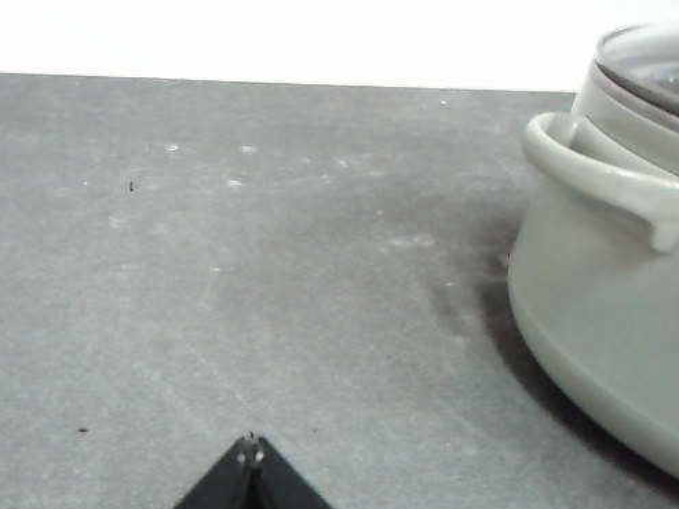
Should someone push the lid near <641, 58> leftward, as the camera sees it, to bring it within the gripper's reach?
yes
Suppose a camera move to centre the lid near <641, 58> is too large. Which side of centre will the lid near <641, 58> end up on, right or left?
left
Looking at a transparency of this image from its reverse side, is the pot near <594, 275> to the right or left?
left
